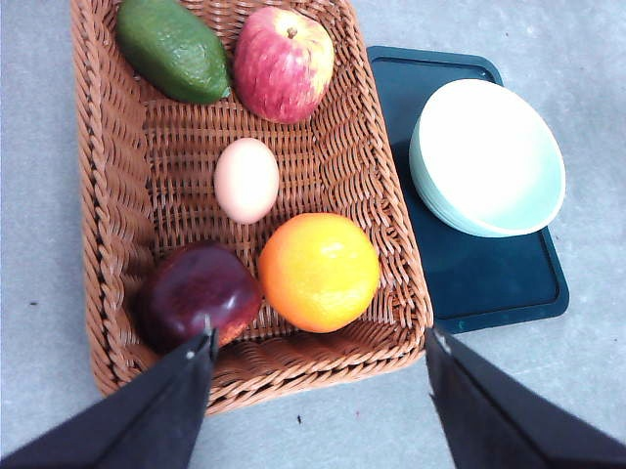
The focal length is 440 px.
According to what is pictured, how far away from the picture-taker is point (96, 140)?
25.0cm

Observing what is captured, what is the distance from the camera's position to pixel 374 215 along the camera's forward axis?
1.038 ft

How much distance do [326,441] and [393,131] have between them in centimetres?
26.4

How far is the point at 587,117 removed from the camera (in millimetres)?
509

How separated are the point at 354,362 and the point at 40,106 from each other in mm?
273

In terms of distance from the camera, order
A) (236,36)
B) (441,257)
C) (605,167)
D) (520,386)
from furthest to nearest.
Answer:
(605,167), (441,257), (236,36), (520,386)

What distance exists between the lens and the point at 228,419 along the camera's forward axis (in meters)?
0.288

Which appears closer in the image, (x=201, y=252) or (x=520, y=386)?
(x=520, y=386)

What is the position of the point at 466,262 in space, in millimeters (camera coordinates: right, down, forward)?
(122, 25, 388)

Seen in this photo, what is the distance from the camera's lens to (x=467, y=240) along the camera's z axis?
39.7cm

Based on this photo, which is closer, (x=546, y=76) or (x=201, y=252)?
(x=201, y=252)

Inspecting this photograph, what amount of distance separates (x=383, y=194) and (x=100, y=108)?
0.606ft

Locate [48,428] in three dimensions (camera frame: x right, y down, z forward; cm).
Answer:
(-15.9, 11.2, 25.5)

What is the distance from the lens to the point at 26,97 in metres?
0.307

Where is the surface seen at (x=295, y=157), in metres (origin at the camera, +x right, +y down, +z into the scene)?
(-0.024, -0.061, 0.353)

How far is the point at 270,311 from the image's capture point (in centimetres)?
30.7

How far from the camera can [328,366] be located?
253 millimetres

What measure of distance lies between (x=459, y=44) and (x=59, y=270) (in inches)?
16.85

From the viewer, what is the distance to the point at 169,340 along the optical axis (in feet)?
0.781

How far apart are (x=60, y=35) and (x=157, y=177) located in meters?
0.135

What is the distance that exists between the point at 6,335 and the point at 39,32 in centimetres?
21.7

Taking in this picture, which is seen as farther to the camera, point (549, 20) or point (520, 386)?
point (549, 20)

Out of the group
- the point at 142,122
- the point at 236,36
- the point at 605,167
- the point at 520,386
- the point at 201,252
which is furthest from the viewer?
the point at 605,167
